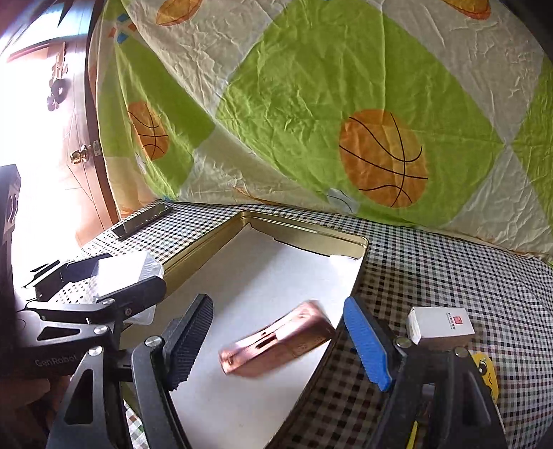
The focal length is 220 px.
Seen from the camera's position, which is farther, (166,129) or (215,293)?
(166,129)

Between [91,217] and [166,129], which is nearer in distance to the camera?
[166,129]

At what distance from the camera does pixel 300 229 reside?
31.1cm

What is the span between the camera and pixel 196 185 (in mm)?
470

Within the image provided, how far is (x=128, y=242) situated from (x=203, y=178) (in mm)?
215

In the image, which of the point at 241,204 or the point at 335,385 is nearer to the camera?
the point at 335,385

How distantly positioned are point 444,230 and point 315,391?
0.352m

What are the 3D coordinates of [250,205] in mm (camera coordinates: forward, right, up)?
(476, -57, 43)

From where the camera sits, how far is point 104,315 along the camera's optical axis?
3.05 inches

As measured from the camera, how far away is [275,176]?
1.346 feet

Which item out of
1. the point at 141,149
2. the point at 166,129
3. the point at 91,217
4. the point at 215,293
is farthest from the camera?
the point at 91,217

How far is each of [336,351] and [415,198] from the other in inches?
10.75

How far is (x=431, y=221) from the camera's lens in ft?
1.040

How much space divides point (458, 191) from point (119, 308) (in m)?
0.441

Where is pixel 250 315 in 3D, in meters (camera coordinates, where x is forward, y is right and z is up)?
(0.214, -0.028, -0.096)

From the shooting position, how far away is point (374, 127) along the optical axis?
28.5cm

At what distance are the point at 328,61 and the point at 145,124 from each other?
0.424 metres

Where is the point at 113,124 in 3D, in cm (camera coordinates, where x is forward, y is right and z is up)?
(45.0, -46.5, 30.0)

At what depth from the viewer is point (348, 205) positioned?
38.1 centimetres

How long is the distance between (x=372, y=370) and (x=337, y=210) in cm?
35.7

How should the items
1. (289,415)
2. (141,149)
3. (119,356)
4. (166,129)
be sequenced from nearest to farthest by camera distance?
(119,356)
(289,415)
(166,129)
(141,149)

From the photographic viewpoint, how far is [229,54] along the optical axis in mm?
293

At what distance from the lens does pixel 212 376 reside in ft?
0.492
